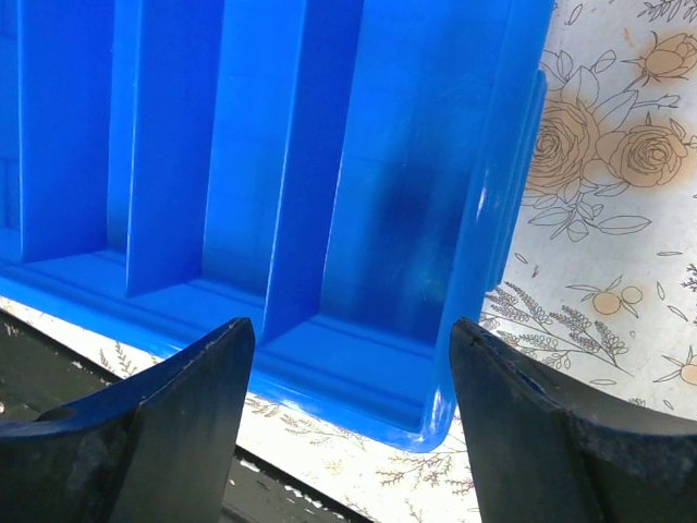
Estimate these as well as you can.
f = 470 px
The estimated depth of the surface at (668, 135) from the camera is 19.6 centimeters.
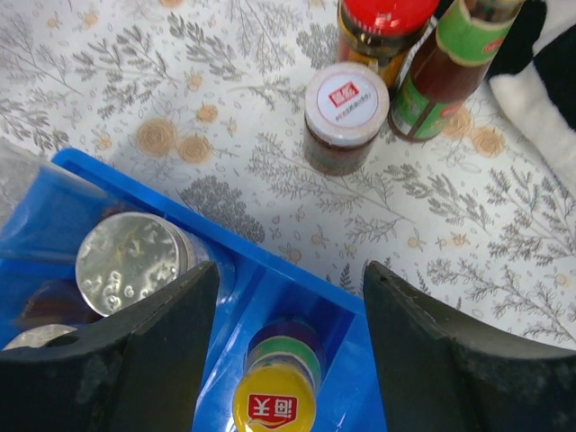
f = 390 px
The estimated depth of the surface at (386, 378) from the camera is 11.1 centimeters.
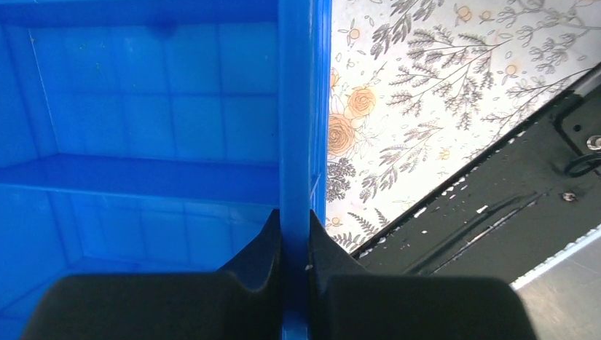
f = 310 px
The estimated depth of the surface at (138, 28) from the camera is 17.8 centimeters.
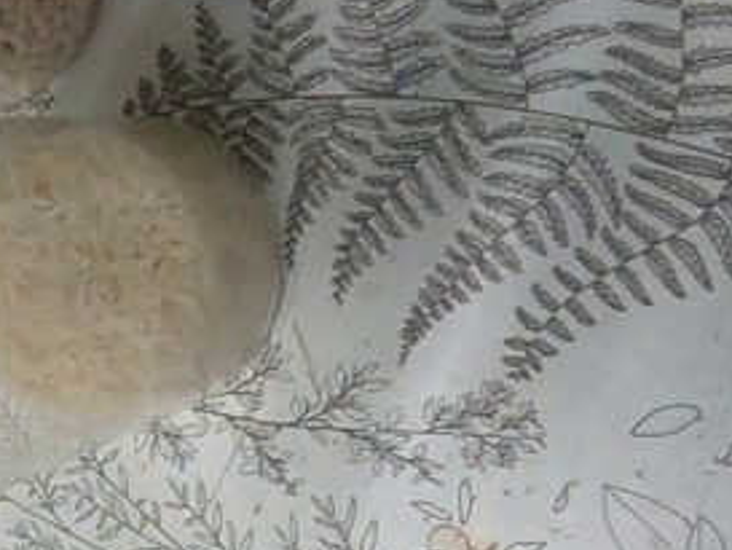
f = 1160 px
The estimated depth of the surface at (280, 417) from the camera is 25.3 centimeters.
